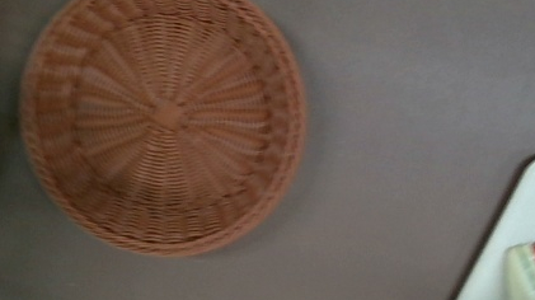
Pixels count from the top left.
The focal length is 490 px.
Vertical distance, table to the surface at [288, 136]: 44 millimeters
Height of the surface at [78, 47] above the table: 26 millimeters
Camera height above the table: 554 millimeters
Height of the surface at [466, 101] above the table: 0 millimeters
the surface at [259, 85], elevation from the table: 16 millimeters
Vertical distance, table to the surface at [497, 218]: 0 millimeters
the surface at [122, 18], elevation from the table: 21 millimeters
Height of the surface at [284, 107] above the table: 36 millimeters
